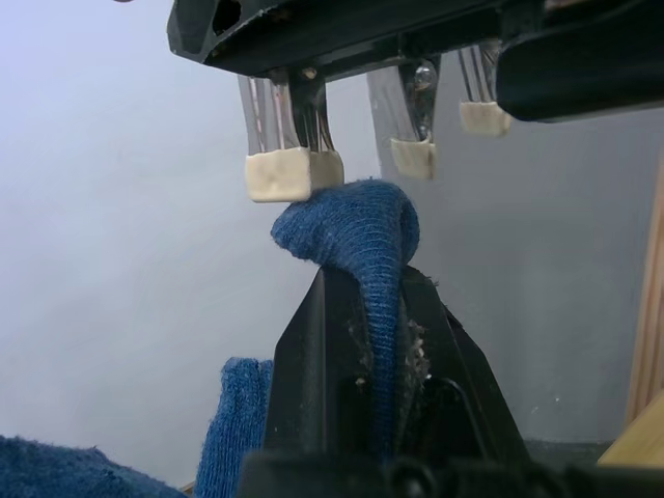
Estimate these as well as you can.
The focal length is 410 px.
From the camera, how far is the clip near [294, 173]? 9.6 centimetres
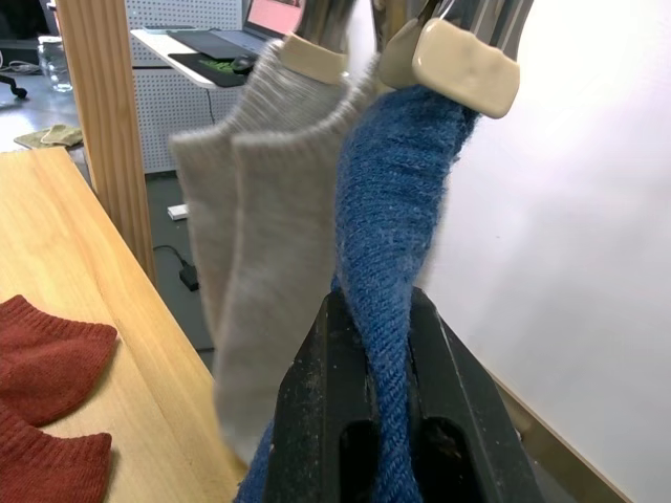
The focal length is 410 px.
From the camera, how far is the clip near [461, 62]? 8.1 centimetres
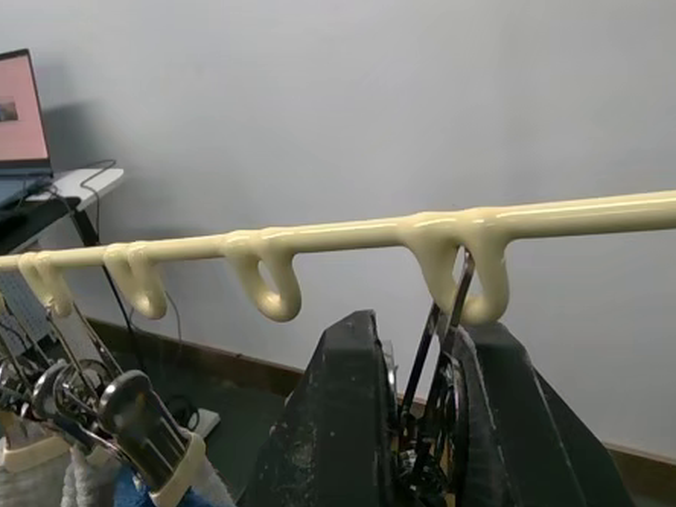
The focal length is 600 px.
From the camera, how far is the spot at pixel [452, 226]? 8.3 centimetres
